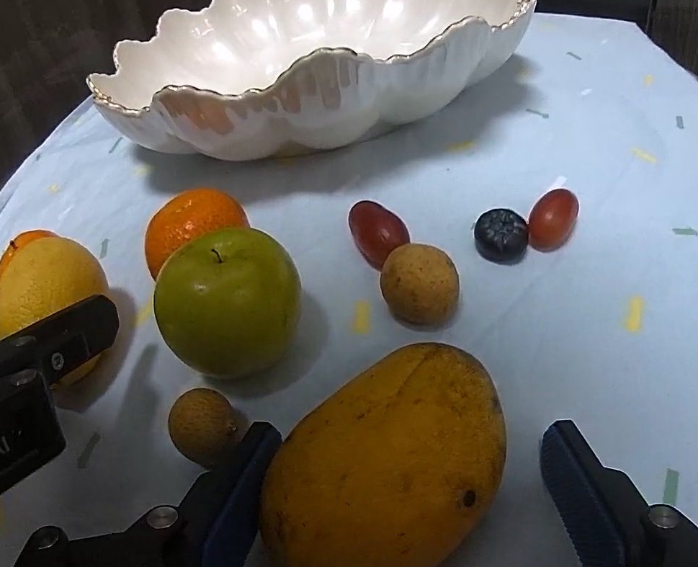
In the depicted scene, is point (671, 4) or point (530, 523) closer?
point (530, 523)

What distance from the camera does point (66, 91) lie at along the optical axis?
0.49 meters

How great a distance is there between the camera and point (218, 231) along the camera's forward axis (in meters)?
0.14

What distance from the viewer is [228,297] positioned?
121mm

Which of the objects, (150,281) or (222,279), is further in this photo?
(150,281)

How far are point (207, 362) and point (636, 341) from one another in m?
0.14

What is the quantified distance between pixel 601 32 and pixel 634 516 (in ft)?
1.32

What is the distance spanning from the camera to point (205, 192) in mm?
170

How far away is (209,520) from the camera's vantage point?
0.07m

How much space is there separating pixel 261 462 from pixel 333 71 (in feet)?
0.44

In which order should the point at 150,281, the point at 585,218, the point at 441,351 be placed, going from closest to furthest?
the point at 441,351 → the point at 585,218 → the point at 150,281

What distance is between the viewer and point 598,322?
133 millimetres

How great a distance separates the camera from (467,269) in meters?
0.16

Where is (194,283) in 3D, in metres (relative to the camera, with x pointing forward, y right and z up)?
(0.123, -0.045, 0.000)

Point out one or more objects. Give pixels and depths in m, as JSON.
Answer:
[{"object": "blueberry", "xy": [500, 235], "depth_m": 0.155}, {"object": "citrus", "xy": [44, 280], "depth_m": 0.134}, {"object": "light blue tablecloth", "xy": [692, 316], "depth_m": 0.124}, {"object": "mango", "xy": [386, 467], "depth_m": 0.085}]

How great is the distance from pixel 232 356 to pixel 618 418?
11.6 cm

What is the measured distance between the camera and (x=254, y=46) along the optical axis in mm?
332

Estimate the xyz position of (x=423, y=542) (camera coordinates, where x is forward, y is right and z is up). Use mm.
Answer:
(79, 14, -53)
